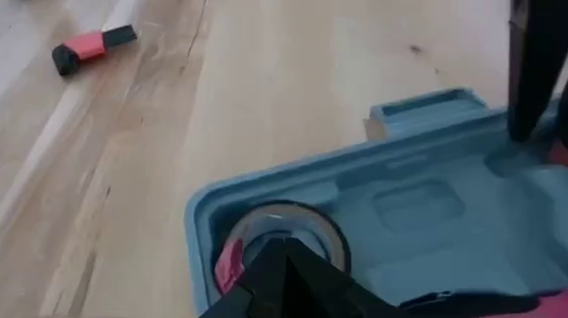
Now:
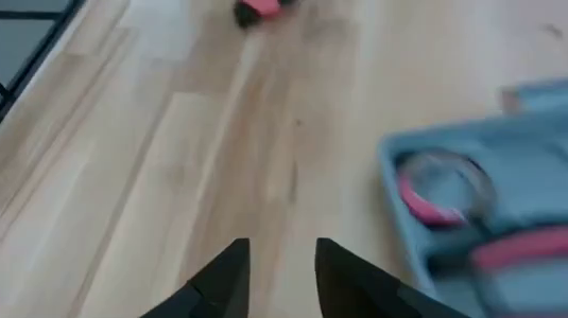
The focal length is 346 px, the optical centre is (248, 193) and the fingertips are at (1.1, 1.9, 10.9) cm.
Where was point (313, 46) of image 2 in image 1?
[146, 89]
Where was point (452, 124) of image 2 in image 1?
[295, 164]
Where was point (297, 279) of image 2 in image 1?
out of view
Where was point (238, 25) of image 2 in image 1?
[59, 73]
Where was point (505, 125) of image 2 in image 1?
[365, 158]
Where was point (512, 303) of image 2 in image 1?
out of view
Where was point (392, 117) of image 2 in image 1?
[230, 162]
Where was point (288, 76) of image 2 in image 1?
[107, 131]
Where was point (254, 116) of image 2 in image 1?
[51, 186]
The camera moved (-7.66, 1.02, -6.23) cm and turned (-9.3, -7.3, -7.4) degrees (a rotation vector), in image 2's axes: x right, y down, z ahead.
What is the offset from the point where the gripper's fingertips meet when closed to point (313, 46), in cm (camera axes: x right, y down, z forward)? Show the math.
Same point in image 1: (146, 89)
Lens distortion: small
Corrected for the turn = (146, 89) rotated by (9.3, 7.3, 7.4) degrees = (206, 18)
Shift in x = 206 - 313 = -107 px
Pixels from centre = 206 - 248 = -42 px
Depth = (focal length · move right - pixels from centre · move ahead) / shift = (346 · (-7.66) - (-42) · (-6.23)) / (-107) = (-2650.36 - 261.66) / (-107) = -2912.02 / (-107) = 27.2 cm
Right of the camera = (x - centre x) · depth / focal length = (313 - 248) · 27.2 / 346 = 5.1 cm
Down from the camera = (y - centre y) · depth / focal length = (46 - 193) · 27.2 / 346 = -11.6 cm
Offset = (right, down, depth) - fingertips = (5.1, -11.6, 27.2) - (1.1, 1.9, 10.9) = (4.0, -13.5, 16.3) cm
Between the fingers? no
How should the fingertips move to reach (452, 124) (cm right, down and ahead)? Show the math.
Same point in image 1: (295, 164)
Lens distortion: small
Corrected for the turn = (295, 164) rotated by (9.3, 7.3, 7.4) degrees = (350, 114)
Shift in x = 350 - 452 = -102 px
Pixels from centre = 350 - 248 = 102 px
Depth = (focal length · move right - pixels from centre · move ahead) / shift = (346 · (-7.66) - 102 · (-6.23)) / (-102) = (-2650.36 - (-635.46)) / (-102) = -2014.9 / (-102) = 19.8 cm
Right of the camera = (x - centre x) · depth / focal length = (452 - 248) · 19.8 / 346 = 11.7 cm
Down from the camera = (y - centre y) · depth / focal length = (124 - 193) · 19.8 / 346 = -3.9 cm
Offset = (right, down, depth) - fingertips = (11.7, -3.9, 19.8) - (1.1, 1.9, 10.9) = (10.6, -5.8, 8.9) cm
Between the fingers? no
